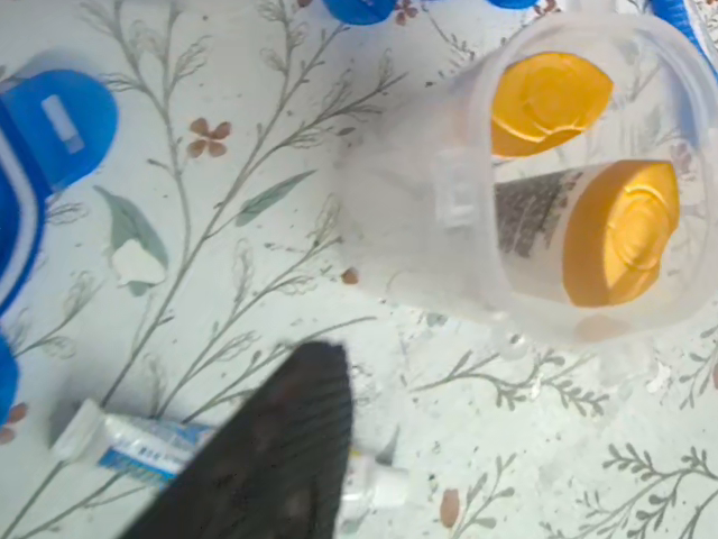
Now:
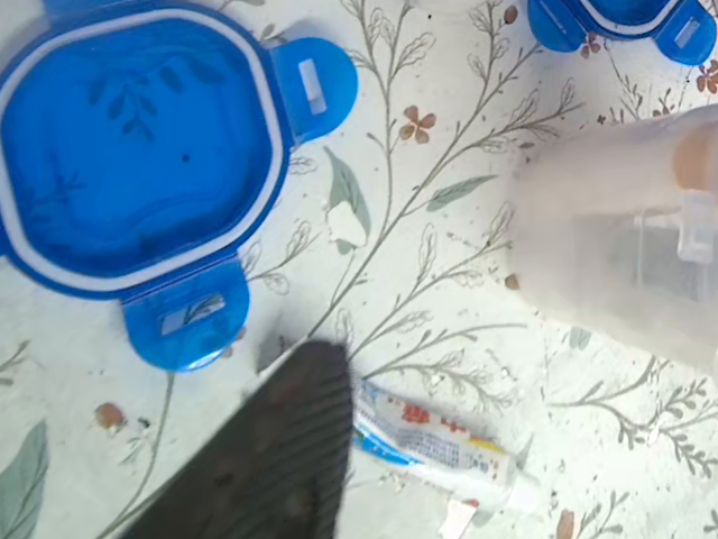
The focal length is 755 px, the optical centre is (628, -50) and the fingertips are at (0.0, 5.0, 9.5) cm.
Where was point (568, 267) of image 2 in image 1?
[411, 247]
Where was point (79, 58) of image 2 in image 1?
out of view
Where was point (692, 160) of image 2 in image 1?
[461, 116]
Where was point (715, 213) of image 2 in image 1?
[476, 170]
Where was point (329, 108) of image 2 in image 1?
[87, 144]
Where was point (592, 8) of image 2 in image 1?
out of view
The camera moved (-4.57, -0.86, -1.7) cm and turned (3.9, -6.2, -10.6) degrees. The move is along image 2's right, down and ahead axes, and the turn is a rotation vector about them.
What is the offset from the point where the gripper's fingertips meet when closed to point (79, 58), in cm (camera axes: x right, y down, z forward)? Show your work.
In image 1: out of view, so can't triangulate
Depth ~ 23.5 cm
Right of the camera ~ -17.0 cm
Down from the camera ~ 3.2 cm
From the fingertips = (right, down, depth) - fingertips = (-17.0, 3.2, 23.5) - (0.0, 5.0, 9.5) = (-17.0, -1.8, 14.0) cm
Between the fingers? no
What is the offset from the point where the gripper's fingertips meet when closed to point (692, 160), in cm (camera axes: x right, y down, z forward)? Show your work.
In image 1: (461, 116)
Lens distortion: small
Corrected for the turn = (461, 116) rotated by (-3.9, 6.2, 10.6) degrees = (511, 140)
Parallax in x = 511 - 692 = -181 px
Pixels from centre = 511 - 628 = -117 px
Depth = (focal length * move right - pixels from centre * move ahead) / parallax = (755 * (-4.57) - (-117) * (-1.7)) / (-181) = (-3450.35 - 198.9) / (-181) = -3649.25 / (-181) = 20.2 cm
Right of the camera ~ 1.7 cm
Down from the camera ~ 5.3 cm
From the fingertips = (right, down, depth) - fingertips = (1.7, 5.3, 20.2) - (0.0, 5.0, 9.5) = (1.7, 0.3, 10.7) cm
Between the fingers? no
